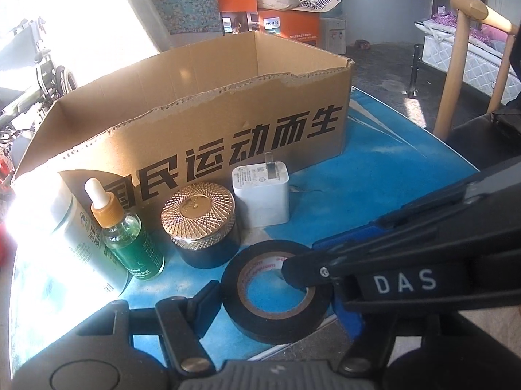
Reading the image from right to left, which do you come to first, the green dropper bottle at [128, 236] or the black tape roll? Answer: the black tape roll
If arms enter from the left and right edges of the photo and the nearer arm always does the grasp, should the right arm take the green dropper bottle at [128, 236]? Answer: no
